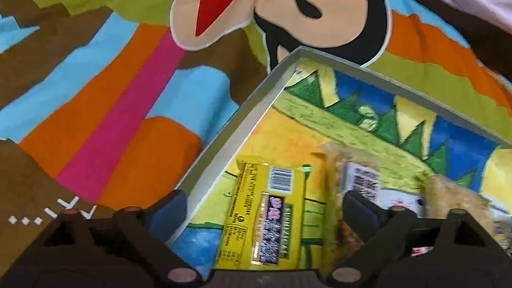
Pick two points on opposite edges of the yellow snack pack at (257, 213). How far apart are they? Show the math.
Real size ≈ 5.0 cm
Opposite edges: (228, 211), (302, 218)
Apparent size = √((302 − 228)² + (218 − 211)²) = 74 px
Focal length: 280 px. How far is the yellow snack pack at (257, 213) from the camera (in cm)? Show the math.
Distance from the camera = focal length × real size ÷ apparent size = 280 × 5.0 ÷ 74 = 18.9 cm
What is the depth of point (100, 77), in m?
0.23
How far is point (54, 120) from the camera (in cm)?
17.6
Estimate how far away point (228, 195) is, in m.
0.20
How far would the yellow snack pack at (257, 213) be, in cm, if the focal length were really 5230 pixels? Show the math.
Distance from the camera = focal length × real size ÷ apparent size = 5230 × 5.0 ÷ 74 = 353.4 cm
